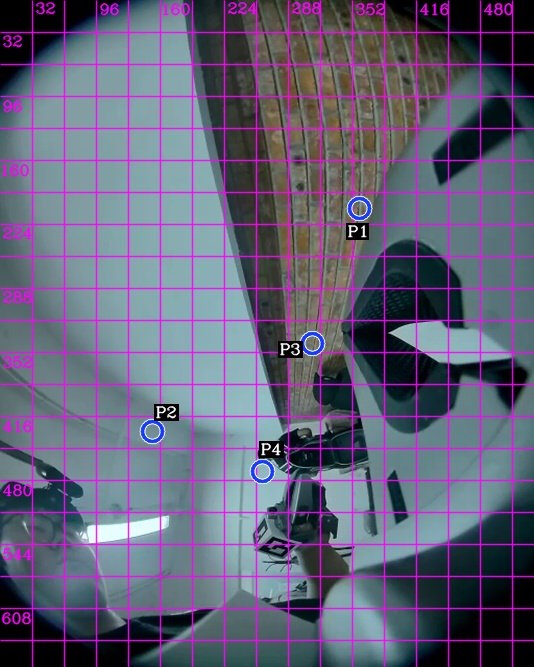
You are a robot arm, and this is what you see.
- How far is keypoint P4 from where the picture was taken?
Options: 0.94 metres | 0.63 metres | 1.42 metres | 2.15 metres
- 2.15 metres
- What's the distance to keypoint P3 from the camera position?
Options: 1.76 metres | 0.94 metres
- 0.94 metres
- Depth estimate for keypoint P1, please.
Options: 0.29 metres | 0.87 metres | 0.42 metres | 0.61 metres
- 0.42 metres
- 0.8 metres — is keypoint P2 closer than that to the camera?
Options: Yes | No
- No
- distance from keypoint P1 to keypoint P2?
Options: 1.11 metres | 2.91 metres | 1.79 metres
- 2.91 metres
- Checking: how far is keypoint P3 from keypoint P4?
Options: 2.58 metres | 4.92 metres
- 2.58 metres
